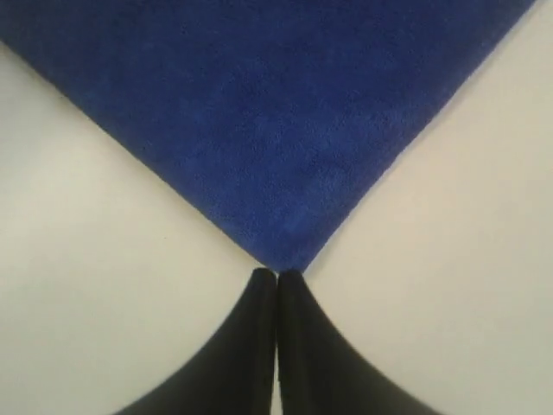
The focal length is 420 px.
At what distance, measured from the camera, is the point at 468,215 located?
0.686 ft

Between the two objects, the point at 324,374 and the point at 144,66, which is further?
the point at 144,66

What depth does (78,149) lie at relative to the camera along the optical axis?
0.776 feet

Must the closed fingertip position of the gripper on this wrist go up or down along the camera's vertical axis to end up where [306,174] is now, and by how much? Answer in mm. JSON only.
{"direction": "up", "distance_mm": 40}

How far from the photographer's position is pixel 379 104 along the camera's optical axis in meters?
0.208

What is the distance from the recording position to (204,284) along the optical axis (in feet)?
0.748

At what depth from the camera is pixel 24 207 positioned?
242 mm

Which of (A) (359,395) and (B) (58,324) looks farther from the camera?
(B) (58,324)

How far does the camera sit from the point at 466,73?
204mm

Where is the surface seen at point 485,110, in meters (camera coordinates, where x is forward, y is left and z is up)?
(0.207, -0.101, 0.038)

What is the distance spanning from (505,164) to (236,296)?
0.488 ft

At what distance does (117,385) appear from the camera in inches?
9.29

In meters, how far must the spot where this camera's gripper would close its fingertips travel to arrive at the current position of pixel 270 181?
0.104

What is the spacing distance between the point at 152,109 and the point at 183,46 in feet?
0.120

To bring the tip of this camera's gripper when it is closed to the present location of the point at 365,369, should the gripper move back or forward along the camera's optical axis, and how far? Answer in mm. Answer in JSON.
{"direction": "back", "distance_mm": 48}

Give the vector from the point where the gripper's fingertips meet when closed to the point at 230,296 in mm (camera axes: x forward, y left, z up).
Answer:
(106, 23, -25)

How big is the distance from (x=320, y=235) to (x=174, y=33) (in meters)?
0.129

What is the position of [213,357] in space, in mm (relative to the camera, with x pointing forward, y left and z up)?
(74, 11, -29)

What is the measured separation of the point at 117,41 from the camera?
0.751 feet

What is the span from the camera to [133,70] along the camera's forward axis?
228 millimetres

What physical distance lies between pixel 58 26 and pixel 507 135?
9.42 inches

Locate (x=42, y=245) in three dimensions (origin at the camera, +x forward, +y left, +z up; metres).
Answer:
(0.241, 0.131, -0.031)

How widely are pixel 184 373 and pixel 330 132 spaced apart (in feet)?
0.526

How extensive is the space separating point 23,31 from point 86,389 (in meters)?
0.201
